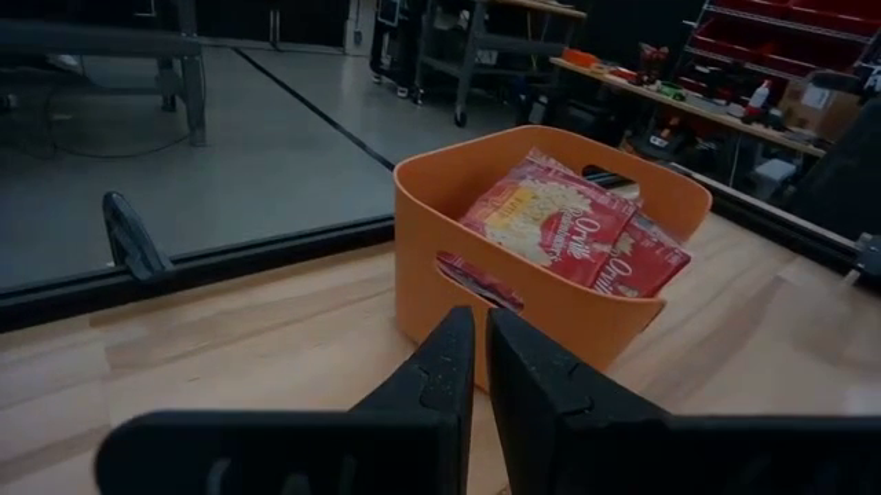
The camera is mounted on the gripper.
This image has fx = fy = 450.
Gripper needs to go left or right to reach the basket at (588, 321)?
right
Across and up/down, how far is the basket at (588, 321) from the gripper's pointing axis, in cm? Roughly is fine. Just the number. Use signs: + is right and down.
(6, 6)
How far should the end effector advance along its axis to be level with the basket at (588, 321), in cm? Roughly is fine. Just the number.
11
